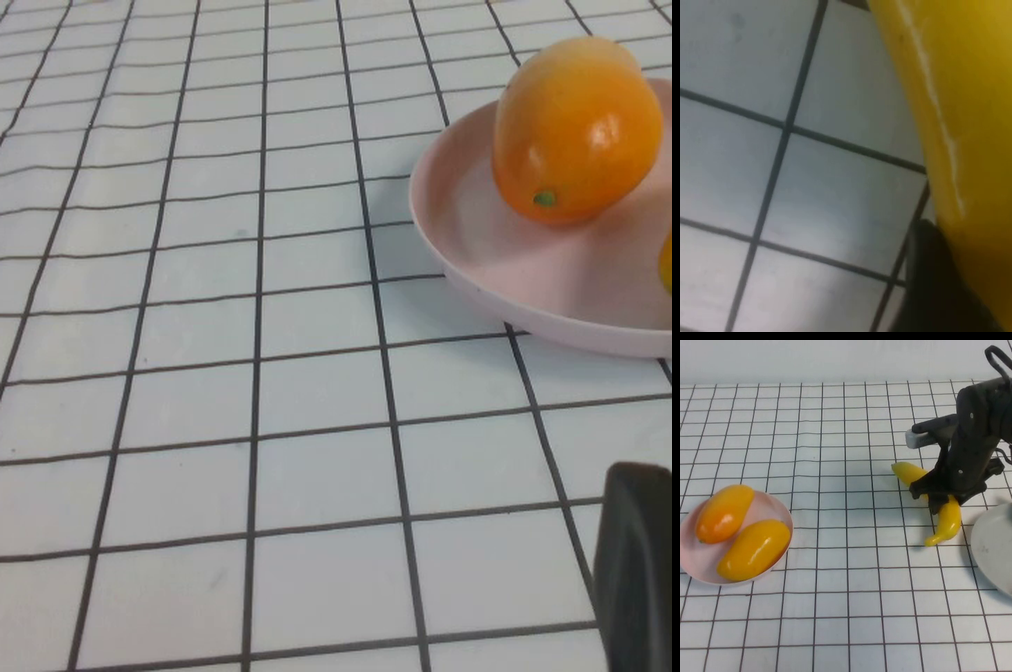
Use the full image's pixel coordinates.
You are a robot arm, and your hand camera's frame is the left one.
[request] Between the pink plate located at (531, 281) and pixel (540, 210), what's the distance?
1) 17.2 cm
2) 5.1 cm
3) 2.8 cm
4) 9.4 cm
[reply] 3)
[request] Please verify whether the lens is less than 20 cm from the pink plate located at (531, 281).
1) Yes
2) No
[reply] 2)
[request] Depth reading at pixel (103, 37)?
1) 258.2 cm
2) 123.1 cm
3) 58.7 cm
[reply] 3)
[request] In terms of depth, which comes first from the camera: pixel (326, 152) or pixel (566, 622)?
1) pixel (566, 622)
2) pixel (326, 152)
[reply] 1)
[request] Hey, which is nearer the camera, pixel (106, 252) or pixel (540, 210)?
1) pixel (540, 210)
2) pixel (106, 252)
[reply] 1)
